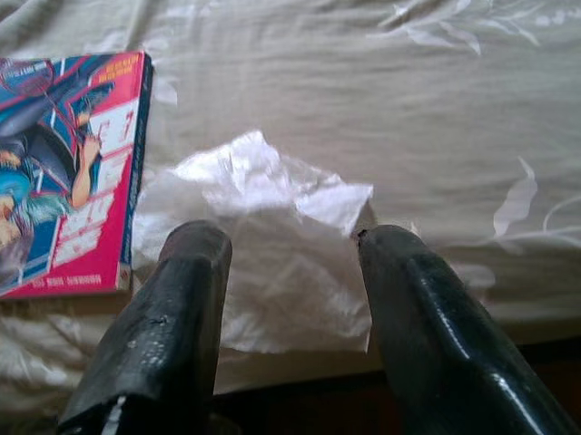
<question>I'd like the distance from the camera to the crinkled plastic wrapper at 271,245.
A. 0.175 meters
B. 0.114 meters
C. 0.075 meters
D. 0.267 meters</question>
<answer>D.</answer>
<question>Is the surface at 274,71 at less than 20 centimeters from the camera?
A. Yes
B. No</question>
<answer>B.</answer>
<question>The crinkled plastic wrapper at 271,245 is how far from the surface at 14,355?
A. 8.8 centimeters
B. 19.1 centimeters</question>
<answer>B.</answer>
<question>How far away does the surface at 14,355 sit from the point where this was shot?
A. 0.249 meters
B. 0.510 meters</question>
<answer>A.</answer>
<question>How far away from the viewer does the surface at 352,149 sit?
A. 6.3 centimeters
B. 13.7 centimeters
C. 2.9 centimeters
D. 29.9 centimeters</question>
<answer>D.</answer>
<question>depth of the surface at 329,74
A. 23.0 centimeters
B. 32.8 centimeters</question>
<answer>B.</answer>
